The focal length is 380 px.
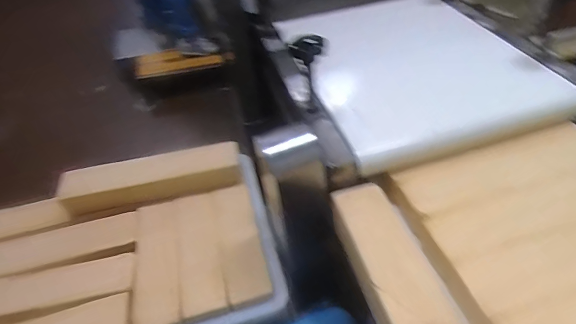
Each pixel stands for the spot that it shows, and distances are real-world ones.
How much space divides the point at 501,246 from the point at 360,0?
2.833 ft

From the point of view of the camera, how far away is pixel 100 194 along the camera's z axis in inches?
30.34

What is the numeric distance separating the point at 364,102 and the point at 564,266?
0.681 meters

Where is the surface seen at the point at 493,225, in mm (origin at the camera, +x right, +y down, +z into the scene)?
(285, 87, 521)

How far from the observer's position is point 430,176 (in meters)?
0.580

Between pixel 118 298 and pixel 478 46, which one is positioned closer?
pixel 118 298

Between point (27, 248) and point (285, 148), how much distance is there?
0.573 meters

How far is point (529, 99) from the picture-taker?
1.026 m

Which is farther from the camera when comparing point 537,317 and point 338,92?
point 338,92

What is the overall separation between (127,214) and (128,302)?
18.8cm

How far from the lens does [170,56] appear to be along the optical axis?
231.0cm

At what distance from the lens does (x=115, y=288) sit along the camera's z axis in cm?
67.4

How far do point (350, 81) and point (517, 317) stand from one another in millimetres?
711

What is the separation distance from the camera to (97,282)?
0.690 m

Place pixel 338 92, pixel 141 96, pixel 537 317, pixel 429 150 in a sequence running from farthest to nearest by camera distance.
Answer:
pixel 141 96, pixel 338 92, pixel 429 150, pixel 537 317

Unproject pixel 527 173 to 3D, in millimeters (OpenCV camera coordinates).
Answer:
(365, 17, 568)

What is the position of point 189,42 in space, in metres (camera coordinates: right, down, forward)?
(-0.588, -0.721, 2.289)

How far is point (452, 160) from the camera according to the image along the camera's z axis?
0.590 metres

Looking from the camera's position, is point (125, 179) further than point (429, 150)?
Yes

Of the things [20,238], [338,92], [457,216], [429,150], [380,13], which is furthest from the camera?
[338,92]

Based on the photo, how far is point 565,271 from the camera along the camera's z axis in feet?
1.516

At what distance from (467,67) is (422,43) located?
0.496 ft

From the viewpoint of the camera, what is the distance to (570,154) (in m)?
0.591
